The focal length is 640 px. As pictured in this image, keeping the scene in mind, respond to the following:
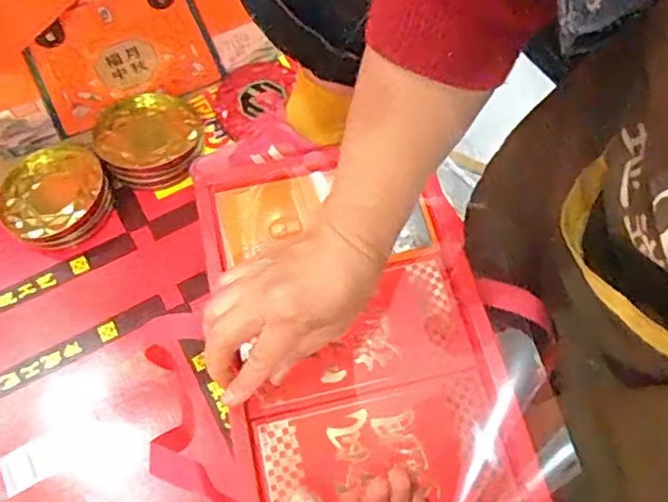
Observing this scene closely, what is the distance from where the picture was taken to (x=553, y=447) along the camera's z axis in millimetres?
437

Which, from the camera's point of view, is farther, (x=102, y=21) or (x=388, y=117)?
(x=102, y=21)

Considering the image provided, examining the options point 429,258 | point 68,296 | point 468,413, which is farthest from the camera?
point 68,296

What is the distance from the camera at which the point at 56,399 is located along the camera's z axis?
2.137ft

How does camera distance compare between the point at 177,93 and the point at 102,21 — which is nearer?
the point at 102,21

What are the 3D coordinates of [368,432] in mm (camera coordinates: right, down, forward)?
(24, 126, 447)

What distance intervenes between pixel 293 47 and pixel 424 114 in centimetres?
25.9

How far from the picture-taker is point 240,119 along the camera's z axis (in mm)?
805

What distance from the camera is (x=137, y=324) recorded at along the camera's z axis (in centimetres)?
69.0

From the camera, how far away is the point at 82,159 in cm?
75.7

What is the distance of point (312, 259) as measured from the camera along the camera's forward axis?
0.410m

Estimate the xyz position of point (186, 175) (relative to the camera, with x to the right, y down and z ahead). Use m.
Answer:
(-0.173, -0.089, 0.757)

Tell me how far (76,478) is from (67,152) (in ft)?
1.229

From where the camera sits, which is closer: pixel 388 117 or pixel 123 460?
pixel 388 117

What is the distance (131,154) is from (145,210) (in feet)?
0.217

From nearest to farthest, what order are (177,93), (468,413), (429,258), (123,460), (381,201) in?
(381,201), (468,413), (429,258), (123,460), (177,93)

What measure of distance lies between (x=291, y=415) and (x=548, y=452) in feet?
0.582

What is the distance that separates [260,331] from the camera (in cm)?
41.0

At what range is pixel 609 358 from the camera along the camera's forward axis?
39.9 centimetres

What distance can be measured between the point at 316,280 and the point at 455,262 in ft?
0.463

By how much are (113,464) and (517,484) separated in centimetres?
39.3

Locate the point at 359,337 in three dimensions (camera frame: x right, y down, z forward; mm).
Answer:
(19, 64, 474)

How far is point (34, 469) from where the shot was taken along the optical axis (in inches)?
24.59
